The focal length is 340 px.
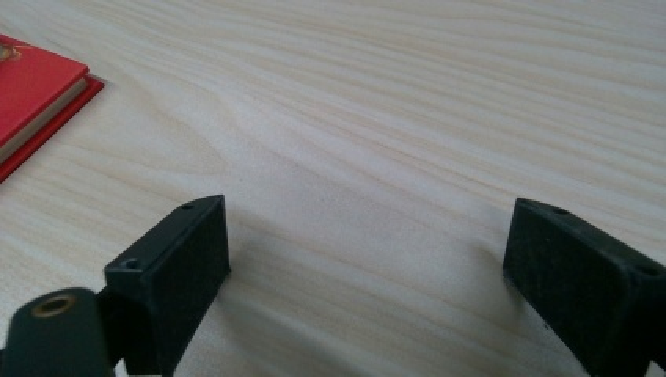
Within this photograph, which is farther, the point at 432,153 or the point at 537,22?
the point at 537,22

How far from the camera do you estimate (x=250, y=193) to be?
0.368 ft

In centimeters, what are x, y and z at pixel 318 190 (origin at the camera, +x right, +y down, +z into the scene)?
(-0.5, 0.1, 11.3)

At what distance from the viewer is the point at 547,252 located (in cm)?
7.4

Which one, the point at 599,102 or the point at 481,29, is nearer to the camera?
the point at 599,102

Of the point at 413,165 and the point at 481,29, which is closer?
the point at 413,165

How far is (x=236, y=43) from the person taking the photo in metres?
0.148

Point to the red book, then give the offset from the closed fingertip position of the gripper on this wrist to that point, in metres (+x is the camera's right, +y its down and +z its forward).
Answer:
(30, 95), offset (-0.115, -0.039, 0.006)

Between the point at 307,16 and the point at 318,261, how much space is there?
116mm

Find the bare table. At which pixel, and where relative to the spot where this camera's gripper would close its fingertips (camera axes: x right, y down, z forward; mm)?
(369, 242), offset (2, 10, -9)

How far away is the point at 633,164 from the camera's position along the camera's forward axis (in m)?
0.116

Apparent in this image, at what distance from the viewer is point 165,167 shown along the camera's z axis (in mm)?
117

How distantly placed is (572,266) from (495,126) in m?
0.071

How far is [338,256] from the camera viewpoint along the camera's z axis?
0.102 meters

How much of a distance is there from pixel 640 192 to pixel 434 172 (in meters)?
0.067

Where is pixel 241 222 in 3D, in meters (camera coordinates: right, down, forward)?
(-0.029, 0.011, 0.107)

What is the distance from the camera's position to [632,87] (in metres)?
0.134

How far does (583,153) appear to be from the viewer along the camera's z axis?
0.119 m

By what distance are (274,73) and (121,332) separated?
0.358ft
